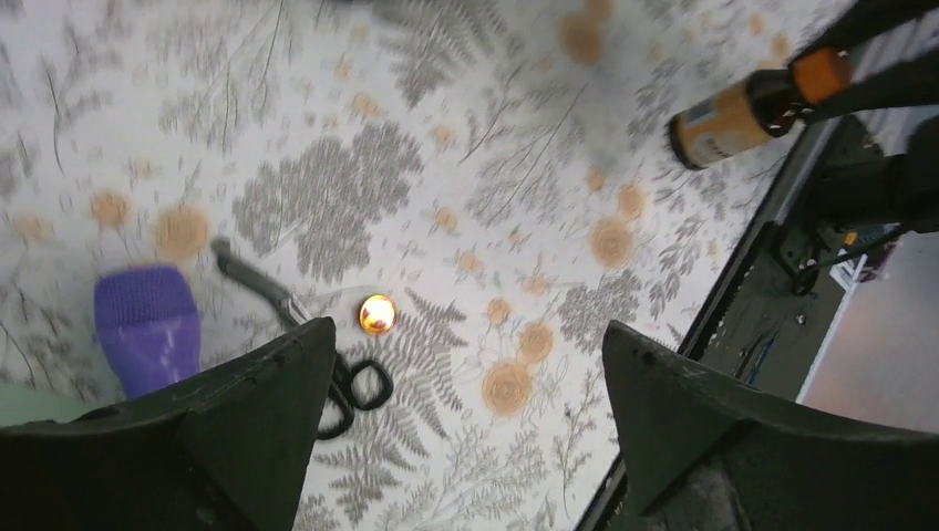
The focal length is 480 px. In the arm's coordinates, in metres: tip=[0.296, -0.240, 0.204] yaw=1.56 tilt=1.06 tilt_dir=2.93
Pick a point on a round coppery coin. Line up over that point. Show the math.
Round coppery coin: at (378, 313)
Going straight down, the gripper lands at: (375, 337)
Gap right in the picture ~ 0.001 m
Gap up in the picture ~ 0.016 m
Picture right, in the arm's axes = (cos(yaw), sin(yaw)) = (cos(1.56), sin(1.56)) = (0.011, 1.000)
Picture up, in the arm's axes = (-sin(yaw), cos(yaw)) = (-1.000, 0.011)
Move = gap right * picture right + gap up * picture up = 0.001 * (0.011, 1.000) + 0.016 * (-1.000, 0.011) = (-0.016, 0.001) m
Target = tip + move = (0.296, -0.240) + (-0.016, 0.001) = (0.280, -0.239) m
Length of the move = sqrt((-0.016)**2 + 0.001**2) = 0.016 m
Lined up before moving (within 0.02 m)? 0.016 < 0.02, so yes
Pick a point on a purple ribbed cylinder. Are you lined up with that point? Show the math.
Purple ribbed cylinder: at (148, 328)
Going straight down, the gripper lands at: (375, 337)
Gap right in the picture ~ -0.120 m
Gap up in the picture ~ 0.003 m
Picture right, in the arm's axes = (cos(yaw), sin(yaw)) = (cos(1.56), sin(1.56)) = (0.011, 1.000)
Picture up, in the arm's axes = (-sin(yaw), cos(yaw)) = (-1.000, 0.011)
Move = gap right * picture right + gap up * picture up = -0.120 * (0.011, 1.000) + 0.003 * (-1.000, 0.011) = (-0.004, -0.120) m
Target = tip + move = (0.296, -0.240) + (-0.004, -0.120) = (0.292, -0.360) m
Length of the move = sqrt((-0.004)**2 + (-0.120)**2) = 0.120 m
Lined up (within 0.02 m)? 0.120 >= 0.02, so no
